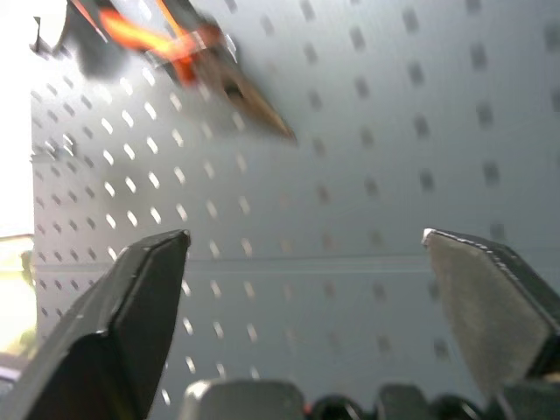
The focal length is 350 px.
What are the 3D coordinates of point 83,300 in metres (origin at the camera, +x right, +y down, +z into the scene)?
(-0.038, 0.017, 0.067)

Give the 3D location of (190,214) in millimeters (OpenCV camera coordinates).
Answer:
(-58, 2, 225)

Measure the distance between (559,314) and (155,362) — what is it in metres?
0.080

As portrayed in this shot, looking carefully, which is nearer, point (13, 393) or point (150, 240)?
point (13, 393)

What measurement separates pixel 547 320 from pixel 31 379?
0.284 ft

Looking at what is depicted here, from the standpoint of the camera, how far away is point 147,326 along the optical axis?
0.072 metres

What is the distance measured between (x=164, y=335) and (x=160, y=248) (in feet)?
0.067

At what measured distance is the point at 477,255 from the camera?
0.260ft

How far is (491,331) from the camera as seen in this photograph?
0.243ft

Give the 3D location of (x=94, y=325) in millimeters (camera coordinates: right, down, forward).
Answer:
(-33, 20, 60)

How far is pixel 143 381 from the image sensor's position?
0.226ft

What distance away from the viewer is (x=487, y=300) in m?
0.075

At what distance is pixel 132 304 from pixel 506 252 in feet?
0.266

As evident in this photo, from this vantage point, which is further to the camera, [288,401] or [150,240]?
[150,240]

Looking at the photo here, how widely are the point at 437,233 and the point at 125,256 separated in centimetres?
8.3

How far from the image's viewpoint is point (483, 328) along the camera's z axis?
0.077 metres

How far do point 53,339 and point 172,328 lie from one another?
0.101ft

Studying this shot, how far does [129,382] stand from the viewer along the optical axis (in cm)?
6.5

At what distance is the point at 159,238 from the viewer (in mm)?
91

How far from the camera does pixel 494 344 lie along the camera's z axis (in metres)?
0.073
